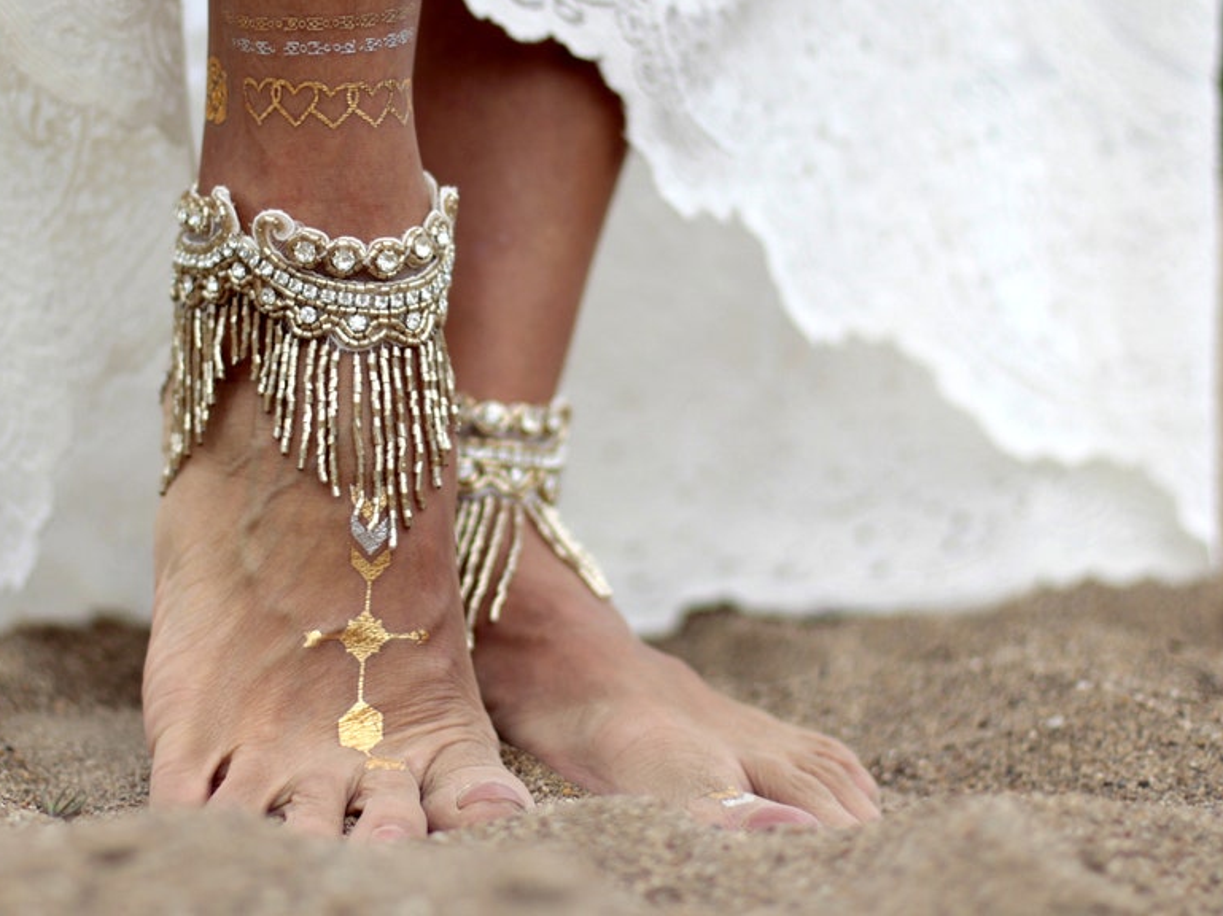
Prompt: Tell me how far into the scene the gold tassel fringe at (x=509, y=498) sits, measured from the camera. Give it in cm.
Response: 76.2

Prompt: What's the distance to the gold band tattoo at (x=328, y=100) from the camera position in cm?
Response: 66.5

